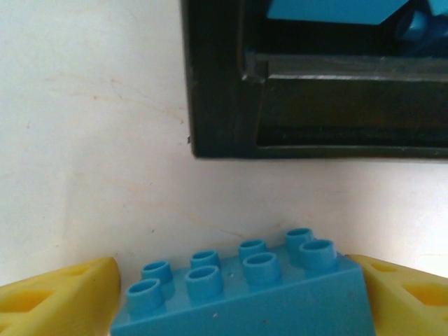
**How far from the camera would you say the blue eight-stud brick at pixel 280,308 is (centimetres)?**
6.6

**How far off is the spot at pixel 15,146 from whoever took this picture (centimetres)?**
9.4

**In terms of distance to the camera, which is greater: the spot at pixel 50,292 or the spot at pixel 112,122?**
spot at pixel 112,122

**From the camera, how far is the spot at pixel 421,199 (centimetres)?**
10.2

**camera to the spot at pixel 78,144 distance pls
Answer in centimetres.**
9.5

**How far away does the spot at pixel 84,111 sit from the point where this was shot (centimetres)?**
9.5

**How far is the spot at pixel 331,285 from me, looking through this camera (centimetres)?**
6.7

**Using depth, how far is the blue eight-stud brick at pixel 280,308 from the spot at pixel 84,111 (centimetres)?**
8.7

